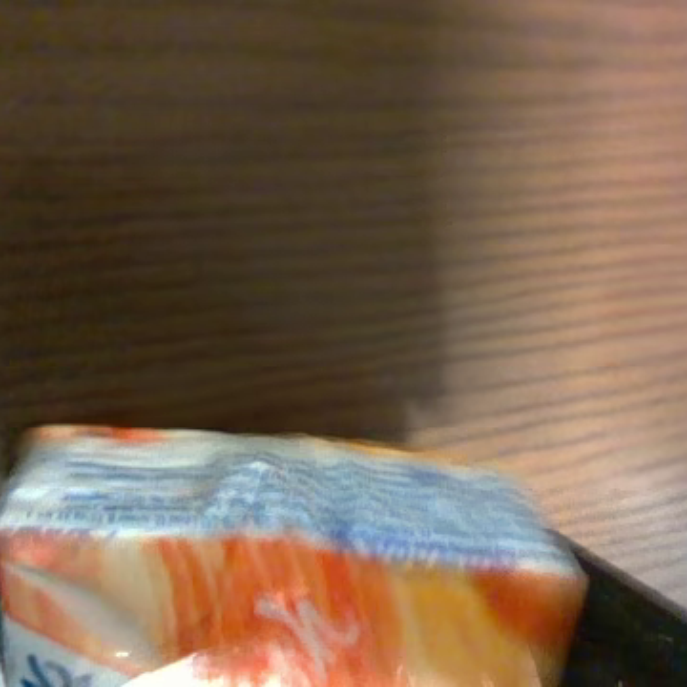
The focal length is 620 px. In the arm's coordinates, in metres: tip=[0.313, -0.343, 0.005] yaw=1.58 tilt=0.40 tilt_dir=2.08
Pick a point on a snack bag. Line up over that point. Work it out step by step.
Snack bag: at (218, 560)
Spot straight below the gripper: (227, 522)
Offset right in the picture ≈ -0.012 m
Offset up in the picture ≈ 0.016 m, after correcting for the viewing angle (in raw pixels, the point is below the landing spot)
Picture right, in the arm's axes = (cos(yaw), sin(yaw)) = (cos(1.58), sin(1.58)) = (-0.009, 1.000)
Picture up, in the arm's axes = (-sin(yaw), cos(yaw)) = (-1.000, -0.009)
Move = offset right × picture right + offset up × picture up = -0.012 × (-0.009, 1.000) + 0.016 × (-1.000, -0.009) = (-0.016, -0.012) m
Goal = tip + move = (0.313, -0.343) + (-0.016, -0.012) = (0.297, -0.355) m
Length of the move = √((-0.016)² + (-0.012)²) = 0.02000 m
Lined up already (within 0.02 m)? 0.02000 ≥ 0.02, so no
